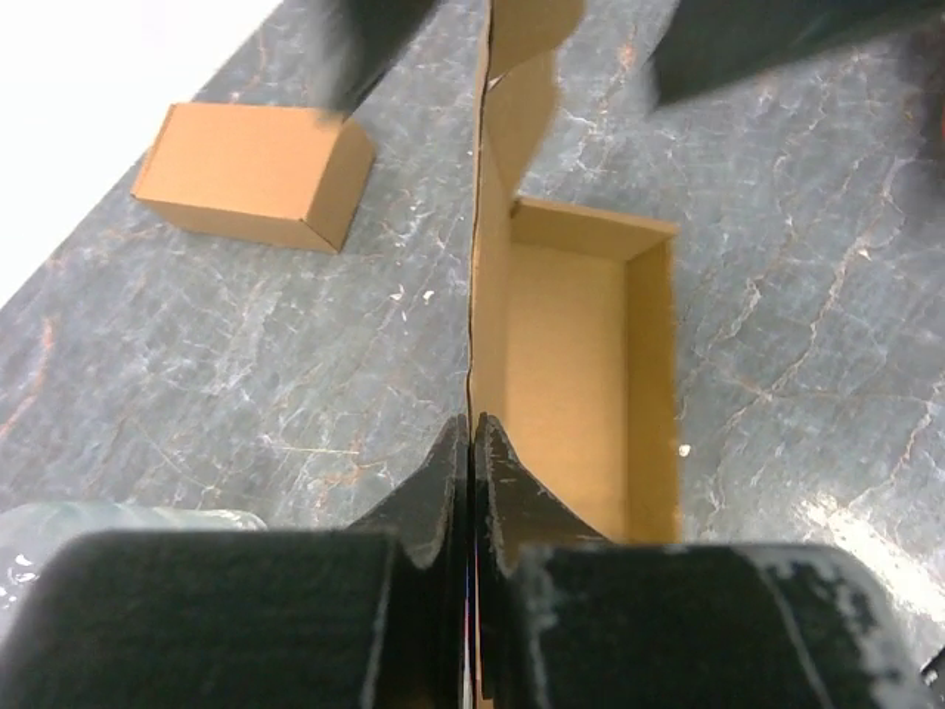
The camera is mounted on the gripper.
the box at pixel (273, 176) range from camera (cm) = 43
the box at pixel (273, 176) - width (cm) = 10
